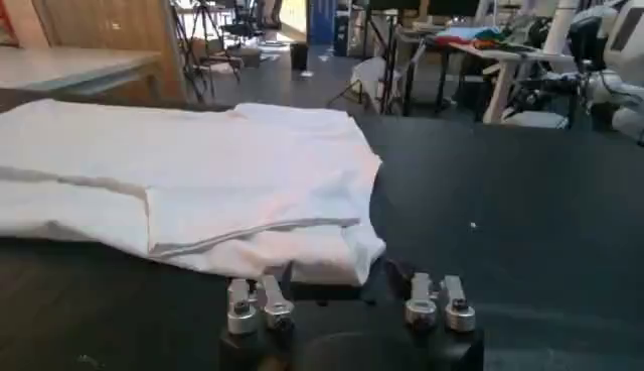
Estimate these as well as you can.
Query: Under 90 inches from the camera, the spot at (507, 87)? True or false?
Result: True
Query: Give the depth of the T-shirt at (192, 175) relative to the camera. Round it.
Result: 15 inches
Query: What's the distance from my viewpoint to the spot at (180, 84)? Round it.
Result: 44 inches
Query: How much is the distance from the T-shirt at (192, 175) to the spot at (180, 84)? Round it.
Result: 35 inches
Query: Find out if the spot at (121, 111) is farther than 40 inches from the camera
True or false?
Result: False
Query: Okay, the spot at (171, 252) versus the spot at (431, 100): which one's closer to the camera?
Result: The spot at (171, 252)
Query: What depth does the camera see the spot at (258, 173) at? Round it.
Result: 15 inches
